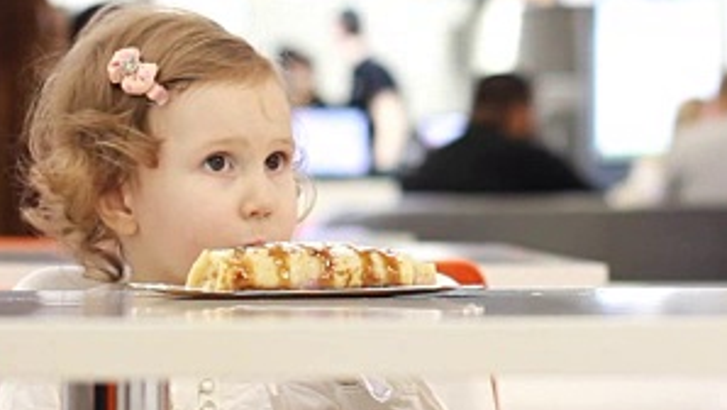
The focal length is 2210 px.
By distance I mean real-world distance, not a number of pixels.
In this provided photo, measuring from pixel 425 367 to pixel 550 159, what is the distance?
20.2 feet

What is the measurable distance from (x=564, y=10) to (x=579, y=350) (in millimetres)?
8344

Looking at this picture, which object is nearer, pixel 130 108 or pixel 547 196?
pixel 130 108

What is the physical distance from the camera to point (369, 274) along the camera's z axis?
1410mm

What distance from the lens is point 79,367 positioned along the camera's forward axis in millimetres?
994

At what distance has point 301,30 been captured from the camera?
29.4 feet

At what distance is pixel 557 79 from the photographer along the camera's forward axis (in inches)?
366

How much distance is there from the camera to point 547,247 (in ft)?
19.2

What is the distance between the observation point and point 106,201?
169 cm

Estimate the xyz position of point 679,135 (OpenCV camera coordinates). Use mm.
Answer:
(1140, -250, 7948)

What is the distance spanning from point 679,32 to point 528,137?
2.25 m

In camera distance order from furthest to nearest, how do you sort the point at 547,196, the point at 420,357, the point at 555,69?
the point at 555,69, the point at 547,196, the point at 420,357

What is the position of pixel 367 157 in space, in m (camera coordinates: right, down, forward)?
(0.02, -0.19, 9.02)

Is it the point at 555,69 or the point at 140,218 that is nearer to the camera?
the point at 140,218

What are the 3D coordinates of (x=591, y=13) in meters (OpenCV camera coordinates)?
(0.96, -0.81, 9.30)

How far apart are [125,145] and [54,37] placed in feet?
6.85

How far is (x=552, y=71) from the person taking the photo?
30.5ft

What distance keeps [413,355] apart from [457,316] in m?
0.13

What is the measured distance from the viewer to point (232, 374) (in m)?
1.00

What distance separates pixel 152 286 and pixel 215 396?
15 centimetres

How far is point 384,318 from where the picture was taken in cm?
109

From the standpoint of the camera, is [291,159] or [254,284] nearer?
[254,284]

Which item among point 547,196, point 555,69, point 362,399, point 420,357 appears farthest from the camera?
point 555,69
